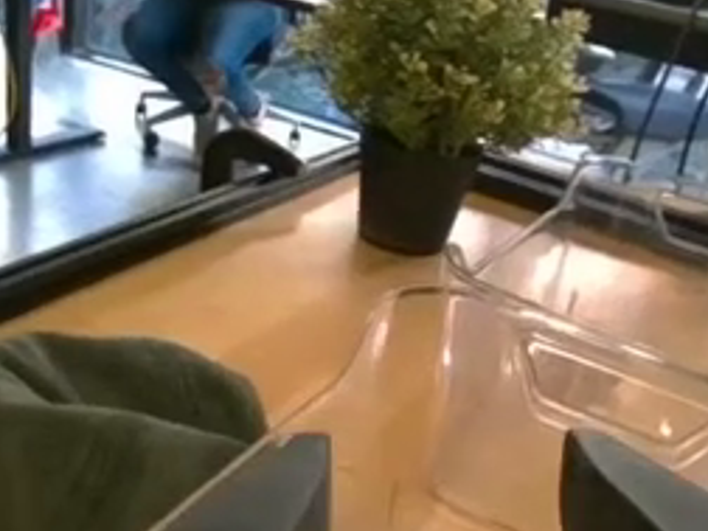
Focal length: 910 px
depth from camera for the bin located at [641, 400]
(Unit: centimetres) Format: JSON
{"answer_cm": 32.6}
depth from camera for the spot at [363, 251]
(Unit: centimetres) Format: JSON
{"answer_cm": 64.0}
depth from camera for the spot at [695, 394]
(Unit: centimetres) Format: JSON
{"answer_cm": 31.5}
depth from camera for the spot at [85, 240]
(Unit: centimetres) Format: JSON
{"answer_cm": 52.4}
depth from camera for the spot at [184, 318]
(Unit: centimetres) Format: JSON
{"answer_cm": 50.4}
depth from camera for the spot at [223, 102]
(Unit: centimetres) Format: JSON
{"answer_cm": 348.9}
